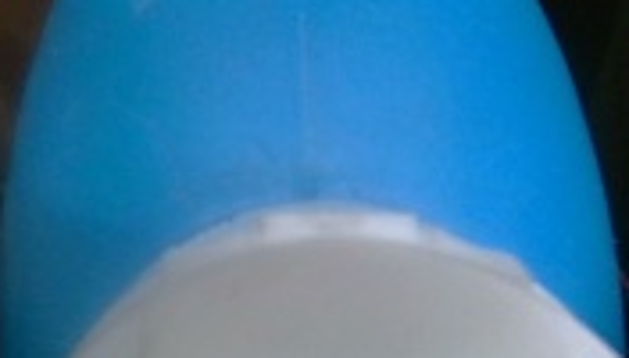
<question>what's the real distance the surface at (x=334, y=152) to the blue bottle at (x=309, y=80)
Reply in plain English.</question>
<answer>Estimated: 0.8 centimeters.</answer>
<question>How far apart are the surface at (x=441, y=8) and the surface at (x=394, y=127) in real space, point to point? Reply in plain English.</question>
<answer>I'd say 1.5 centimeters.</answer>
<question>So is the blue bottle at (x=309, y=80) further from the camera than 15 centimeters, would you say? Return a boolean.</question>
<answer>false</answer>
